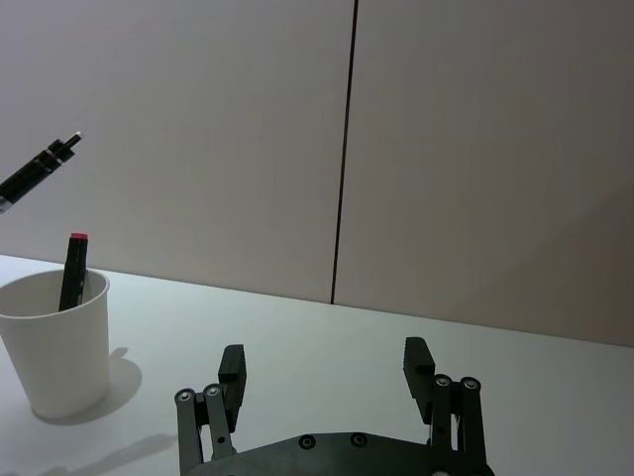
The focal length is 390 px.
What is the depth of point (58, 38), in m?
0.510
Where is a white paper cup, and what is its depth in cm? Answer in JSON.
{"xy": [57, 349], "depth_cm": 31.5}
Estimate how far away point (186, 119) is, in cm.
51.3
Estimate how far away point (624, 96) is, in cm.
39.2
